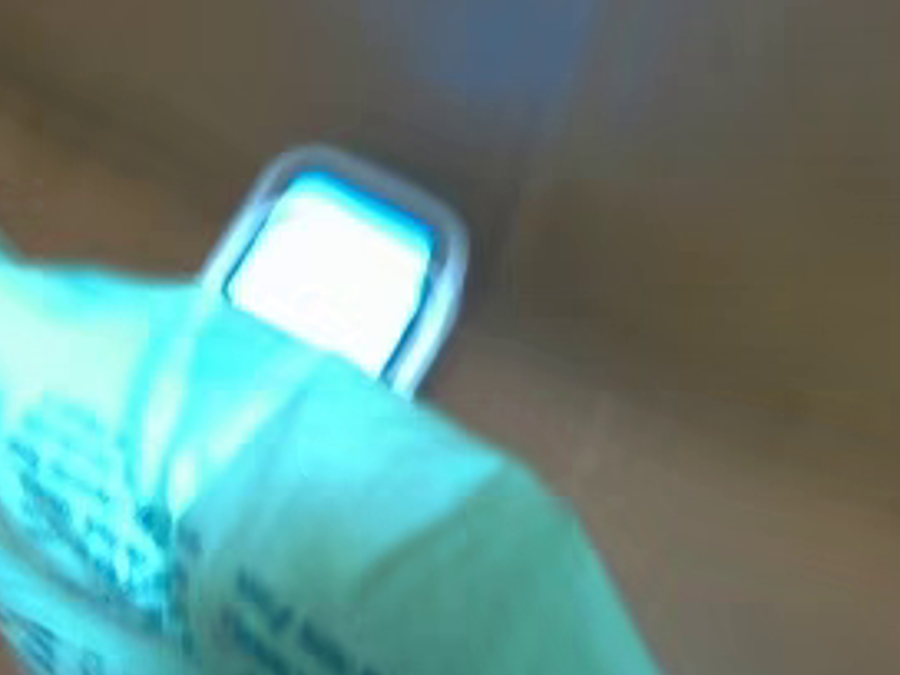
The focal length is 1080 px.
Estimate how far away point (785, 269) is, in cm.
43.7
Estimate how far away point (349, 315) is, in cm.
39.6
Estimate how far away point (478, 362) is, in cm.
47.8
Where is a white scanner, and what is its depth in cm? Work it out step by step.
Position in the image: (342, 272)
Edges: (244, 205), (457, 312)
Size in the image = sqrt((457 - 244)^2 + (312 - 205)^2) = 238 px
Real size: about 9.0 cm
Distance from the camera = focal length * real size / size in the image = 1080 * 9.0 / 238 = 40.8 cm
